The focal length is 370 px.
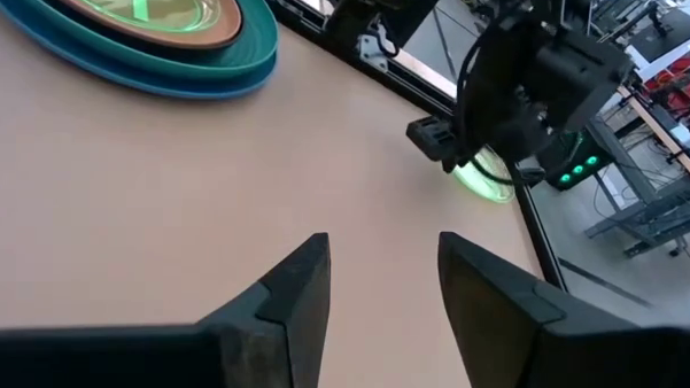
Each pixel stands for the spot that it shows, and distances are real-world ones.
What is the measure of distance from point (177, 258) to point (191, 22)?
234 mm

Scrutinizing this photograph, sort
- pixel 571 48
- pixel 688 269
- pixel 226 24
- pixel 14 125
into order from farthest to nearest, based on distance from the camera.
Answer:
pixel 688 269 → pixel 226 24 → pixel 571 48 → pixel 14 125

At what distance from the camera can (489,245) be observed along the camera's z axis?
18.80 inches

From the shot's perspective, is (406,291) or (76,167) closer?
(76,167)

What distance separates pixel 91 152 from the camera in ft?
0.86

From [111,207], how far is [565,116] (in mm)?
380

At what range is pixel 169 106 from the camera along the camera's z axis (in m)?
0.33

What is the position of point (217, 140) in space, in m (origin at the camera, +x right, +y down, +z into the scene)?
(-0.113, -0.047, 0.333)

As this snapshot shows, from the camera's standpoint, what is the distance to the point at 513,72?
36.5cm

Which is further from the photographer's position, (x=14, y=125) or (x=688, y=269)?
(x=688, y=269)

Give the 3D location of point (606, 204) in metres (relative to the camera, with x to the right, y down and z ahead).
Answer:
(2.359, 0.099, 3.339)

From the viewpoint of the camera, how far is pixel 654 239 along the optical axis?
298.0 cm

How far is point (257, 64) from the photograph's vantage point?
1.220 ft

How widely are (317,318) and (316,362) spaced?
1.1 centimetres

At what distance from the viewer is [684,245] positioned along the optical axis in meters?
3.69

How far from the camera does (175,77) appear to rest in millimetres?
318

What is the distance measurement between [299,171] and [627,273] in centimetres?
355.8

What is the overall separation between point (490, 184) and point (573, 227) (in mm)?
2865

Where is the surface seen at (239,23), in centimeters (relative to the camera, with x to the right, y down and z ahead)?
(-11.0, -17.8, 39.0)

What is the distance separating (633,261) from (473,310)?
13.129ft

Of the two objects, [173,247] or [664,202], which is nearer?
[173,247]

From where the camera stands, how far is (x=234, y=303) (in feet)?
0.22

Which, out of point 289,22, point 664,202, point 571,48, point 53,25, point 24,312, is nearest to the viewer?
point 24,312
